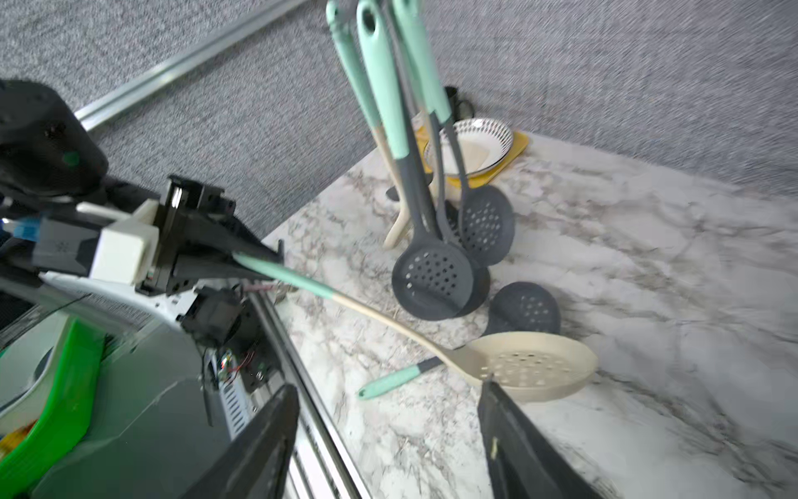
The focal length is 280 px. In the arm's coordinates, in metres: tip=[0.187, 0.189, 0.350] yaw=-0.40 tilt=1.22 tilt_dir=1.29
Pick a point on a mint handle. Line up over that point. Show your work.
Mint handle: pixel (397, 378)
Where the gripper would land: (474, 483)
Error right in the image: about -0.094 m
Error up in the image: about 0.119 m
Image right, in the arm's axes = (cos(yaw), sin(yaw)) = (cos(-0.40), sin(-0.40)) = (0.921, -0.389)
Image up, in the arm's axes = (-sin(yaw), cos(yaw)) = (0.389, 0.921)
Move = error right * image right + error up * image up = -0.094 * (0.921, -0.389) + 0.119 * (0.389, 0.921) = (-0.040, 0.146) m
Goal = tip + move = (0.187, 0.189) + (-0.040, 0.146) = (0.147, 0.335) m
Distance to move = sqrt((-0.040)^2 + 0.146^2) = 0.151 m
Lined up to begin with (within 0.02 m)? 0.151 >= 0.02, so no
